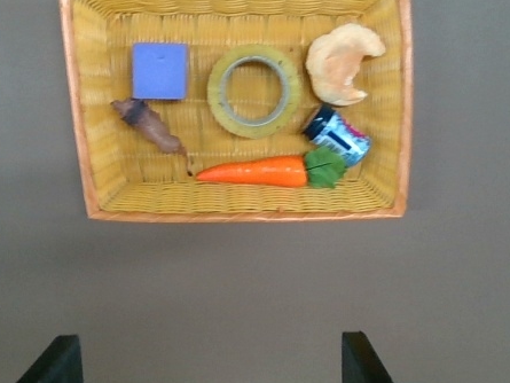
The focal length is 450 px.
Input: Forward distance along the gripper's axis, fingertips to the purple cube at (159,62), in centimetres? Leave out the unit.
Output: 36.3
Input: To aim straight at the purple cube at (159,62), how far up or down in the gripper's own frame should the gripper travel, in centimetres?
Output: up 15.1
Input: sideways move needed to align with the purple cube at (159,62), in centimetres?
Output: left 8.0
